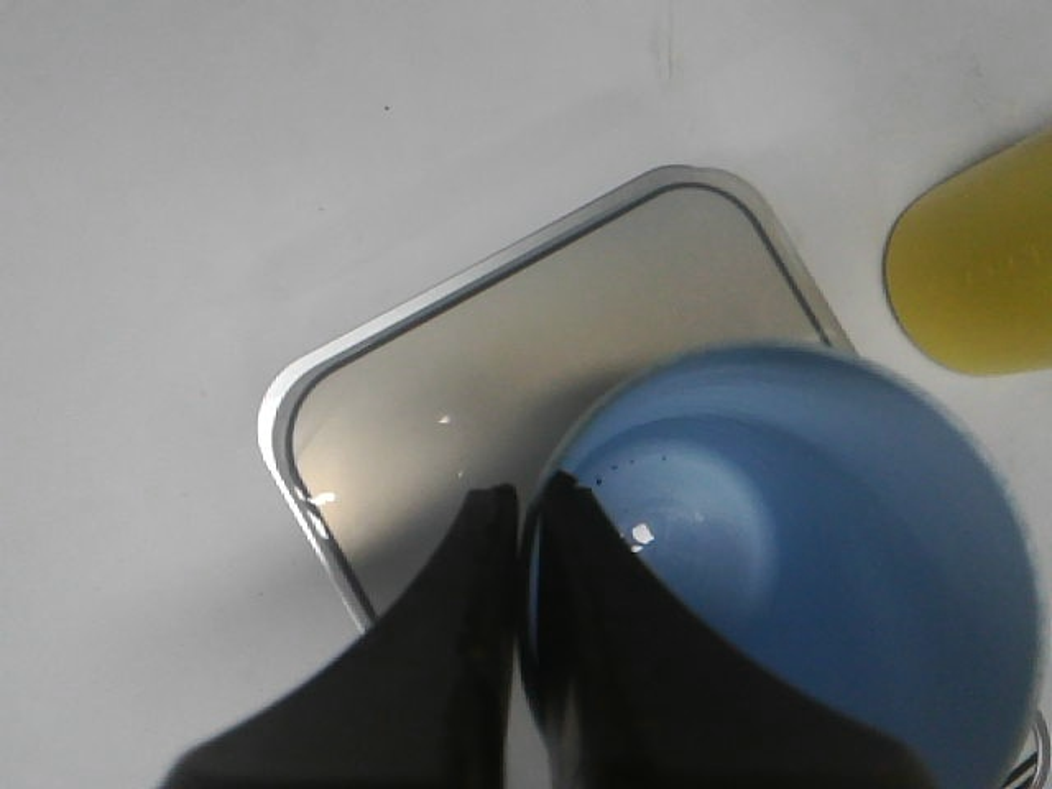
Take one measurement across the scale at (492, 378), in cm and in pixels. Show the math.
Real size ≈ 14.0 cm
Opposite edges: (294, 515), (786, 234)
Size in the image = √((786 − 294)² + (515 − 234)²) = 567 px
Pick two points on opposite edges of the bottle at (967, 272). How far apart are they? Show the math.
Real size ≈ 6.0 cm
Opposite edges: (967, 166), (967, 373)
Size in the image = 373 − 166 = 207 px
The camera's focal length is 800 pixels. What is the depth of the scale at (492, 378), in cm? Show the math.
Distance from the camera = focal length × real size / size in the image = 800 × 14.0 / 567 = 19.8 cm
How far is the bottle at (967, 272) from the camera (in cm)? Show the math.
Distance from the camera = focal length × real size / size in the image = 800 × 6.0 / 207 = 23.2 cm
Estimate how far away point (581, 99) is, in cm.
24.4
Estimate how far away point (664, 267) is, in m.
0.204
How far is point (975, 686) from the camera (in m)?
0.139
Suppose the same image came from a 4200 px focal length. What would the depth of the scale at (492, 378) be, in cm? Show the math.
Distance from the camera = focal length × real size / size in the image = 4200 × 14.0 / 567 = 103.7 cm
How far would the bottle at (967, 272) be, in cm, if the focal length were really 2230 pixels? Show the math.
Distance from the camera = focal length × real size / size in the image = 2230 × 6.0 / 207 = 64.6 cm
